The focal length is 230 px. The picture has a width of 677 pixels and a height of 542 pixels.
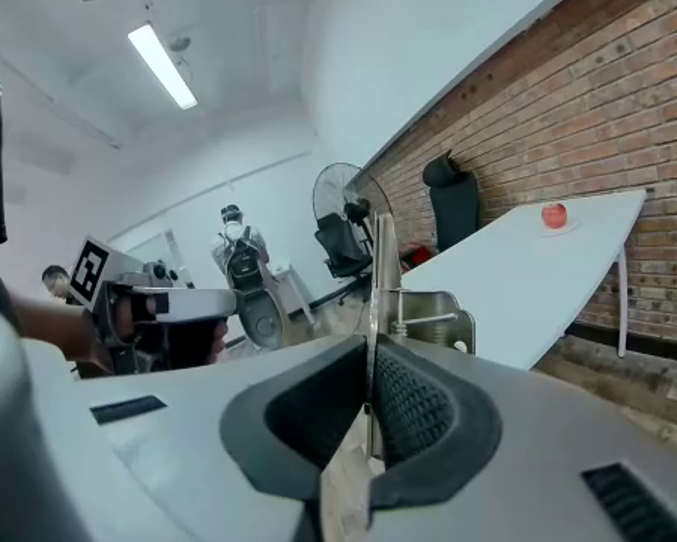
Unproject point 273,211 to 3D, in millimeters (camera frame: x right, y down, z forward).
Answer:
(-963, -838, 3193)

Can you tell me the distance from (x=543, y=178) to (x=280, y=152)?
327.4cm

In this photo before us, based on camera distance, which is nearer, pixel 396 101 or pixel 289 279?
pixel 396 101

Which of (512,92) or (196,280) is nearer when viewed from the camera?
(512,92)

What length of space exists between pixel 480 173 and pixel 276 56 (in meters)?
2.806

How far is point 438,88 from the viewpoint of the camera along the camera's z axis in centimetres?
82.1

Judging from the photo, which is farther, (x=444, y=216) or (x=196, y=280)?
(x=196, y=280)

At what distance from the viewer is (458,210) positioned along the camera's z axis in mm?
1126

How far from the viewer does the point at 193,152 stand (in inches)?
113.29

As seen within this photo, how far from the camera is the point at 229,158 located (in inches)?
117.49

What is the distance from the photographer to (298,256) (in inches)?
131.03

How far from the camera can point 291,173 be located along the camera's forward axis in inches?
124.04

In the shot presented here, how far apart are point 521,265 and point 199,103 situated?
12.675ft

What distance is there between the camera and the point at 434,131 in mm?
1174

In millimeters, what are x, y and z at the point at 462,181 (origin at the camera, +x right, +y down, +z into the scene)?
(653, -460, 1024)

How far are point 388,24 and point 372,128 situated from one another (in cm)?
82.3

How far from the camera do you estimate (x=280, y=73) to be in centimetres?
237.9
